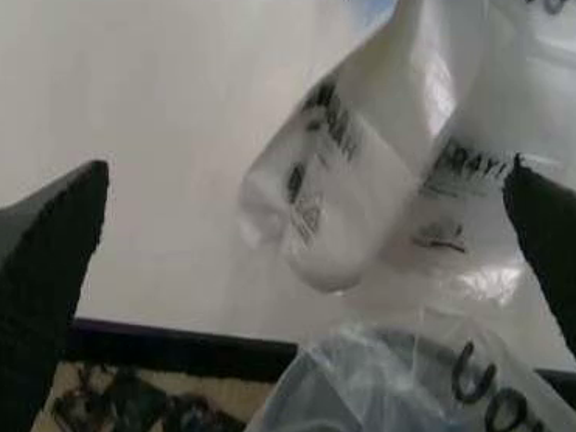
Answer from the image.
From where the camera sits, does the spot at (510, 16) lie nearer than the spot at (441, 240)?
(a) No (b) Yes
b
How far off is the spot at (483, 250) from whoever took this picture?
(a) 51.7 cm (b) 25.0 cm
a
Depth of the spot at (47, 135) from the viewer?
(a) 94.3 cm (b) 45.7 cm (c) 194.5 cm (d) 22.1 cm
b
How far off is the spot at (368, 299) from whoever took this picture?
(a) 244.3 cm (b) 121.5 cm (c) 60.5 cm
c
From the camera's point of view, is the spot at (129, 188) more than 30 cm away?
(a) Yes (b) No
a
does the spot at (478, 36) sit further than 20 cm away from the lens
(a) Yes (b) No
a
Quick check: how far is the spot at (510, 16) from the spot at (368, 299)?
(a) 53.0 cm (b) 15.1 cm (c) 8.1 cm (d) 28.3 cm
d
